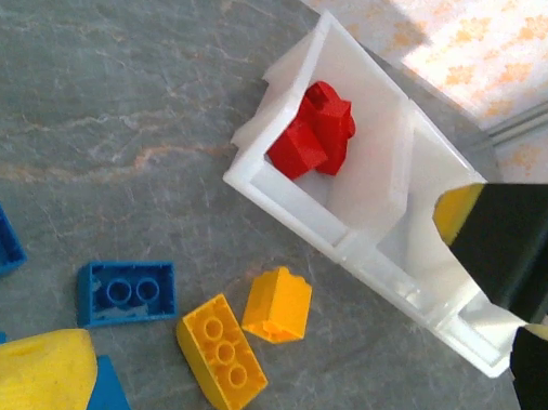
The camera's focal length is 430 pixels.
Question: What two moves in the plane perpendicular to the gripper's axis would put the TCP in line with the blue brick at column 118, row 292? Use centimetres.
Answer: Left: 9.9 centimeters, down: 7.9 centimeters

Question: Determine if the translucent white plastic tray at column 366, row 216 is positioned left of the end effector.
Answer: No

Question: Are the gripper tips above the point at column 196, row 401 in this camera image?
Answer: Yes

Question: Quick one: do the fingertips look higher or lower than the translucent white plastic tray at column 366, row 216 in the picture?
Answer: Lower

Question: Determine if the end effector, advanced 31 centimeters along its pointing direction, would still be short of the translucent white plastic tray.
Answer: No

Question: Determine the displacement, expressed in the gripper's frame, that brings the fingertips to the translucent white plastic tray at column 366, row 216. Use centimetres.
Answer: Right: 5.2 centimeters, down: 9.4 centimeters, forward: 22.8 centimeters

